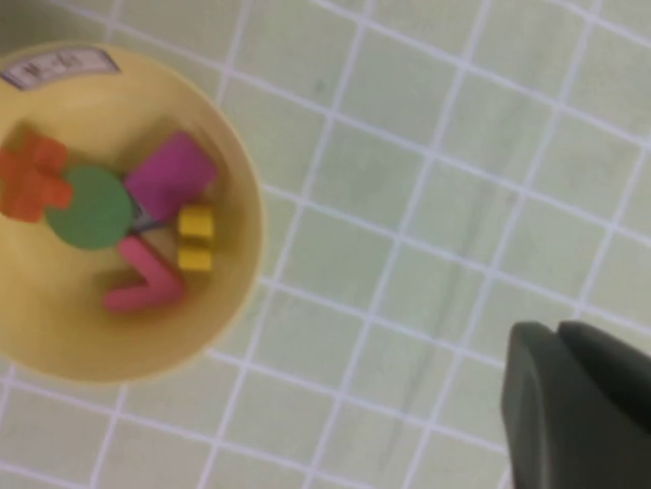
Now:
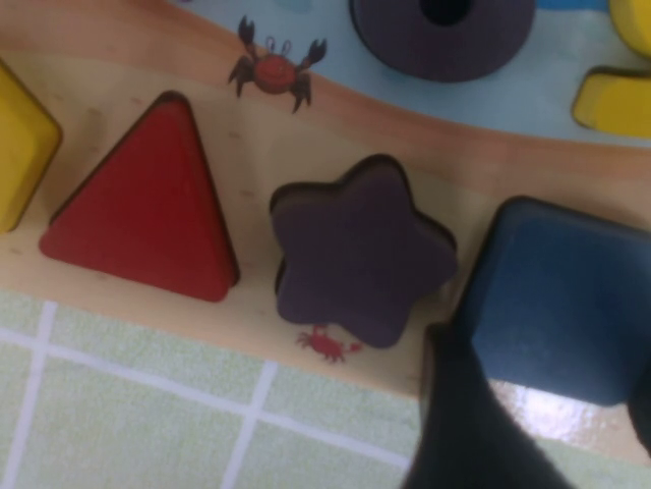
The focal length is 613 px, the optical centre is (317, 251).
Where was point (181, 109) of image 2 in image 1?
out of view
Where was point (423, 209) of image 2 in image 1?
out of view
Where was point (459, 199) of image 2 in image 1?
out of view
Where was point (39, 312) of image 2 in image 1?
out of view
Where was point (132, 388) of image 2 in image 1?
out of view
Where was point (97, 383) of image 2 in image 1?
out of view
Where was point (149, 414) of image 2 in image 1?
out of view
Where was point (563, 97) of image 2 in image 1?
out of view
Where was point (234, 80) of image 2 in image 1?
out of view
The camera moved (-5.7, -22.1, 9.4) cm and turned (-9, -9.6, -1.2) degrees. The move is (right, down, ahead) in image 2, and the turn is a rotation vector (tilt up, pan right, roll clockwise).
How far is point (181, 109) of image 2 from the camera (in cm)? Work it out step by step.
Match in image 1: out of view, so can't triangulate
Depth: about 10.1 cm
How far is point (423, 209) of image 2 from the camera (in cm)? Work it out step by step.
Match in image 1: out of view, so can't triangulate
Depth: about 10.8 cm
